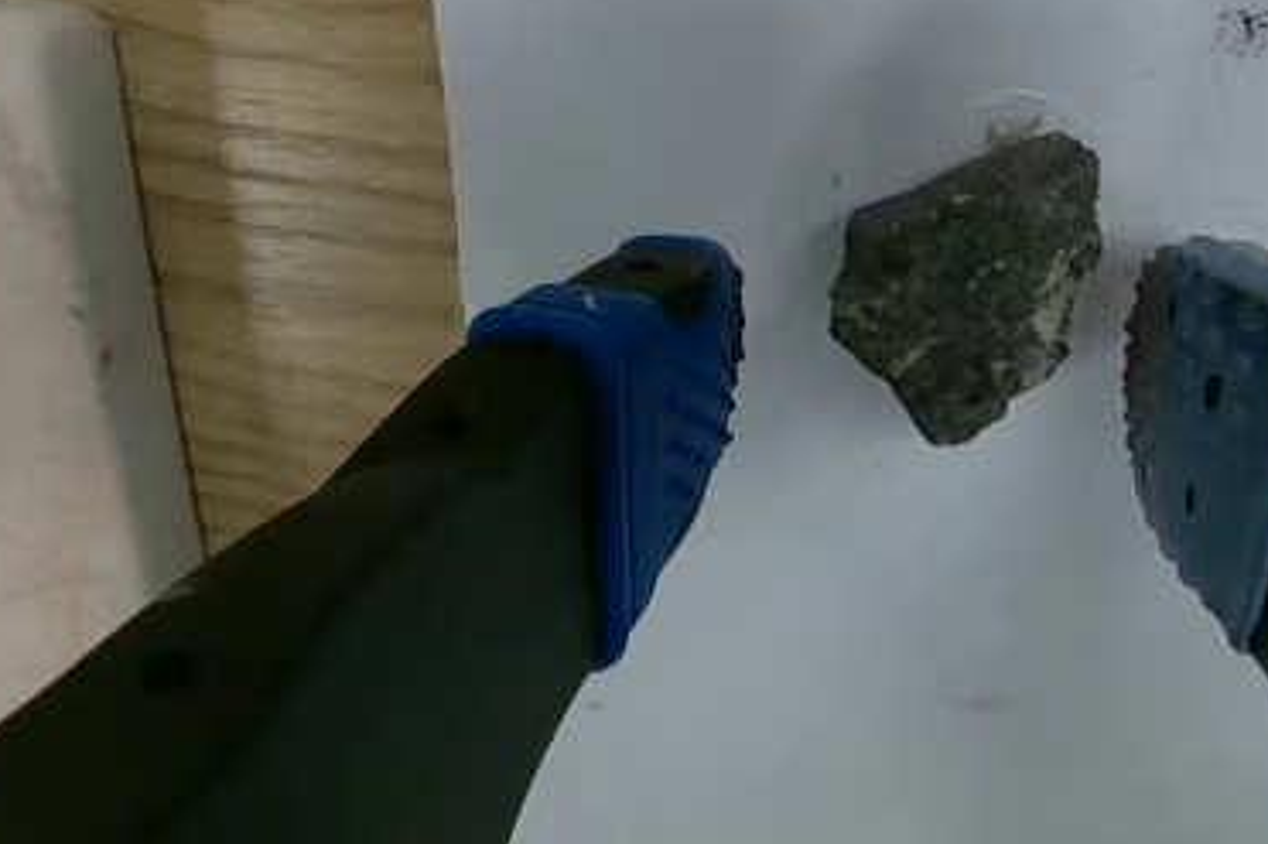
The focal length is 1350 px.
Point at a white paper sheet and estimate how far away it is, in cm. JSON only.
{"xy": [927, 787], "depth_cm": 14.9}
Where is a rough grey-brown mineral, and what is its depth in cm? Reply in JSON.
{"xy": [965, 268], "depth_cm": 10.4}
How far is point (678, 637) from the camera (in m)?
0.145
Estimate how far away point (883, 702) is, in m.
0.145
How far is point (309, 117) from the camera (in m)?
0.127
